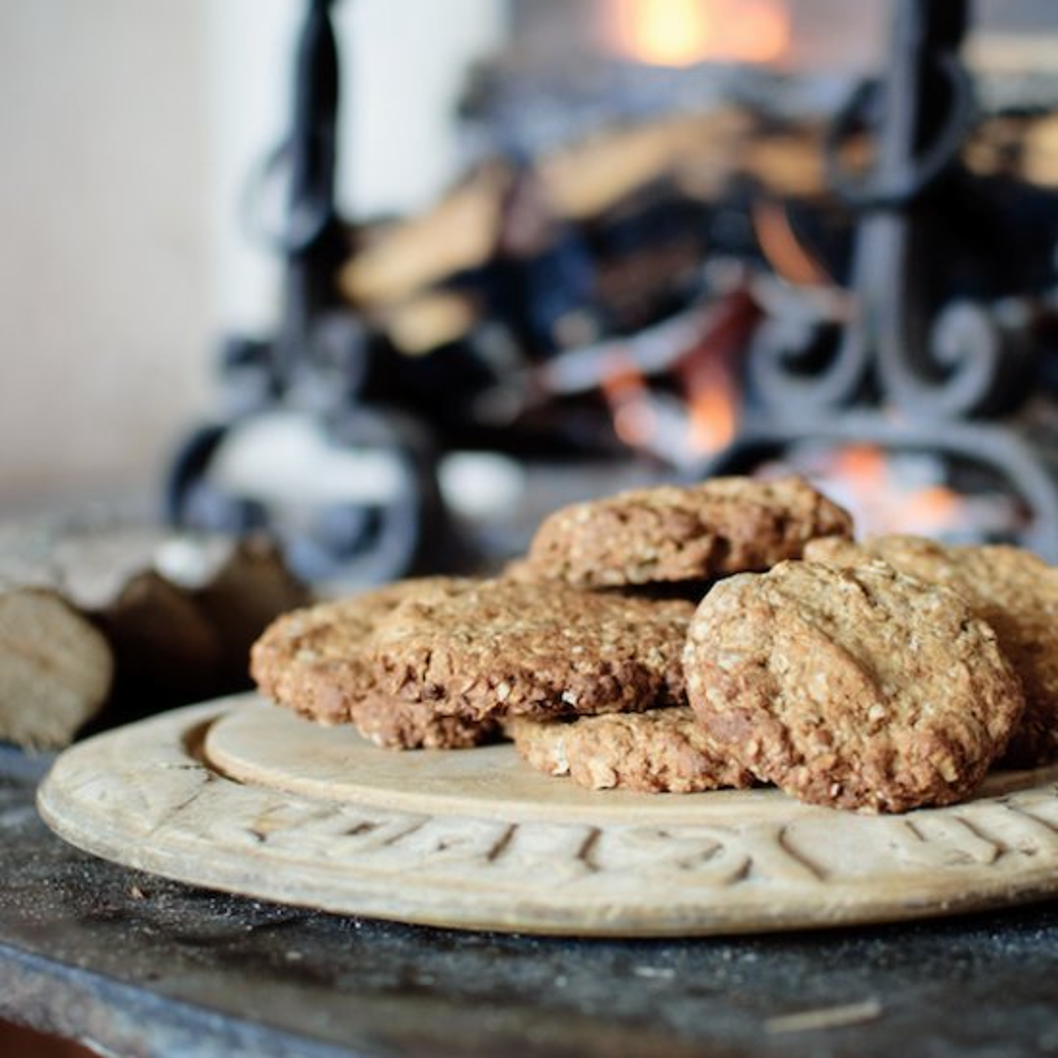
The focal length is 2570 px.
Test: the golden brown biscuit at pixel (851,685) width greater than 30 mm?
Yes.
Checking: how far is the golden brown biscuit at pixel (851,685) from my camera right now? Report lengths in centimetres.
~56.0 cm.
